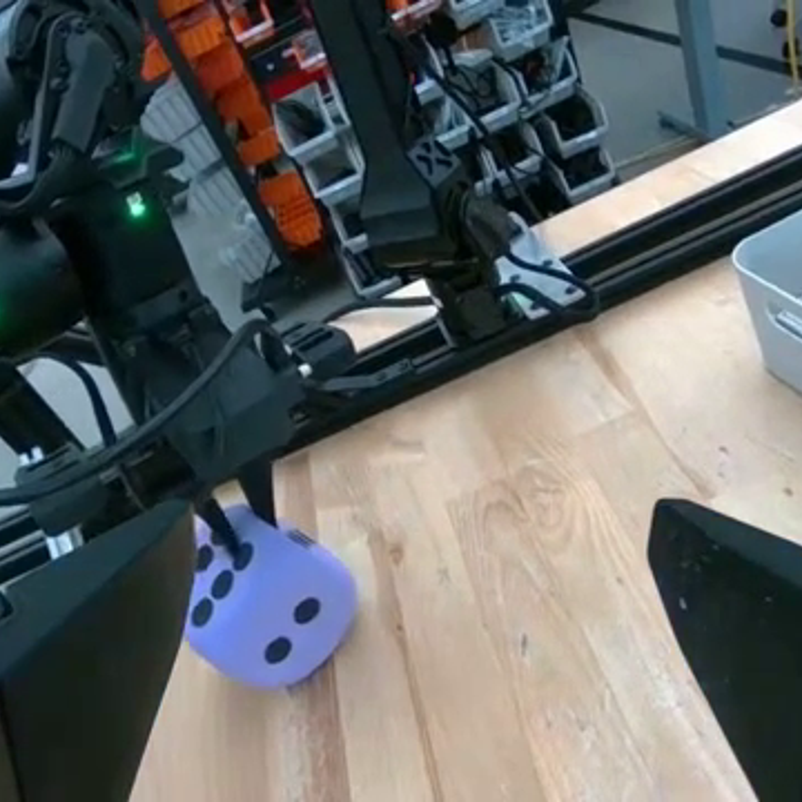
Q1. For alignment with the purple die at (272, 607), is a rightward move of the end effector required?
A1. no

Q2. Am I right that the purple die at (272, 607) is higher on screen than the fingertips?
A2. no

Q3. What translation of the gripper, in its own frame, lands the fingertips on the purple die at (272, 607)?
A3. 56 mm left, 193 mm down, 243 mm forward

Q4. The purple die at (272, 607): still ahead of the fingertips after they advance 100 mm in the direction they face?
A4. yes

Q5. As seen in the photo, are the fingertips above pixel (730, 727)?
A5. yes

